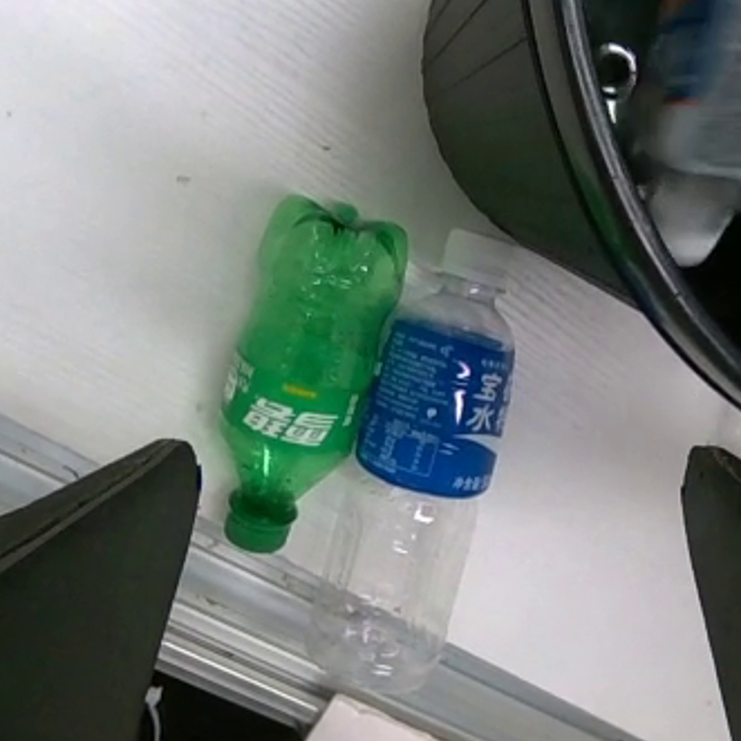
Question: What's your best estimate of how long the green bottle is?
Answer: 161mm

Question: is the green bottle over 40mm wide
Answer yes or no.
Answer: yes

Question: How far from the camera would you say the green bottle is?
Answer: 356mm

